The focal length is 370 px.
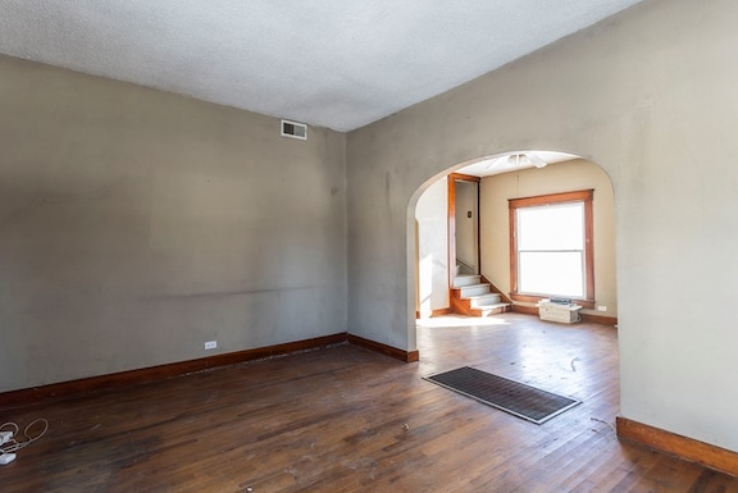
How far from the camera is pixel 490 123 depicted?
11.5 feet

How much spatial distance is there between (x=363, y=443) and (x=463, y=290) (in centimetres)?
552

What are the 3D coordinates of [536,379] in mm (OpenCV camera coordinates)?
(1682, 1346, 3768)

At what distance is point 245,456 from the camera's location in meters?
2.34

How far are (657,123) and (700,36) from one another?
0.53 metres

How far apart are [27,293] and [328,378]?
2.82 m

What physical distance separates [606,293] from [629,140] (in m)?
4.88

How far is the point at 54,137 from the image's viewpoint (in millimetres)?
3222

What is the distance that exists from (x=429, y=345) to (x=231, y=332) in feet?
8.64

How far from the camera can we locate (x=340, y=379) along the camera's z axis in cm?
373

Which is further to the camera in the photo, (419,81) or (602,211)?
(602,211)

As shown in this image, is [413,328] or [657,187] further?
[413,328]

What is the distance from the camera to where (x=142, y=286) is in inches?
144

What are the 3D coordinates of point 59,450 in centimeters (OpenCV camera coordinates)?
(-207, 136, 238)

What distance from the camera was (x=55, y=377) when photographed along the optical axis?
10.5ft

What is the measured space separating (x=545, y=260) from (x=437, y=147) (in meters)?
4.65

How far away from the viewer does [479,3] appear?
2496 millimetres

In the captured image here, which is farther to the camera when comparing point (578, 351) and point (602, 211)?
point (602, 211)

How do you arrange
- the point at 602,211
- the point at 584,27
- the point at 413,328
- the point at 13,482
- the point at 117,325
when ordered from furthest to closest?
the point at 602,211 > the point at 413,328 > the point at 117,325 > the point at 584,27 > the point at 13,482

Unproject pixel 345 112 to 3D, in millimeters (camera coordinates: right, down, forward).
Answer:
(-294, -1637, 4438)

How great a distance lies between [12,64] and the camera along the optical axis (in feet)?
10.0

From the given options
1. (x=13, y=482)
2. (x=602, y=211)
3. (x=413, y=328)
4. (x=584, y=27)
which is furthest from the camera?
(x=602, y=211)

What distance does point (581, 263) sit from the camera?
698 centimetres
